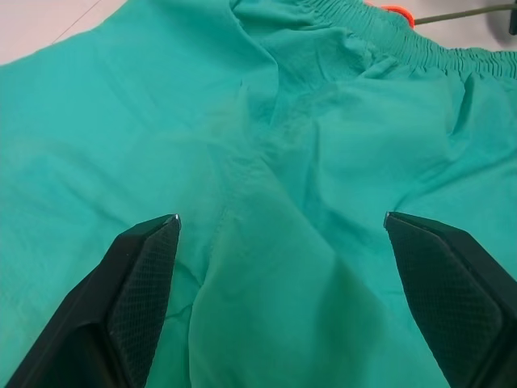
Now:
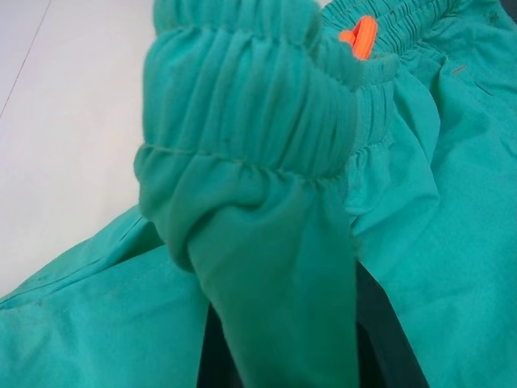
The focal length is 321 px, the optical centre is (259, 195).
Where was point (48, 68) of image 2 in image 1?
out of view
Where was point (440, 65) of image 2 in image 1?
out of view
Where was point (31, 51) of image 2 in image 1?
out of view
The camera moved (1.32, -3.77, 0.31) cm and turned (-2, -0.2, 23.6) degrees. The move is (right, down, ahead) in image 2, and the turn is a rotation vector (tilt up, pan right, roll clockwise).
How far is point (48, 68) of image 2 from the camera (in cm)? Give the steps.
Same point in image 1: out of view, so can't triangulate
Estimated depth ≈ 29.7 cm
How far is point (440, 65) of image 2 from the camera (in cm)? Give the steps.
Same point in image 1: out of view, so can't triangulate
Estimated depth ≈ 13.5 cm
